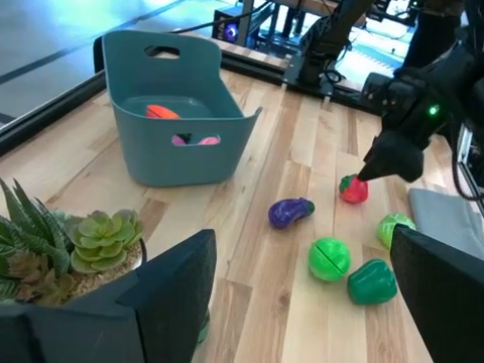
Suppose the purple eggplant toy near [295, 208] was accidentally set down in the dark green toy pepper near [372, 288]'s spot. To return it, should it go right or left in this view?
left
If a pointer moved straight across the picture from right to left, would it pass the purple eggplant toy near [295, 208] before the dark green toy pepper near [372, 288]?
no
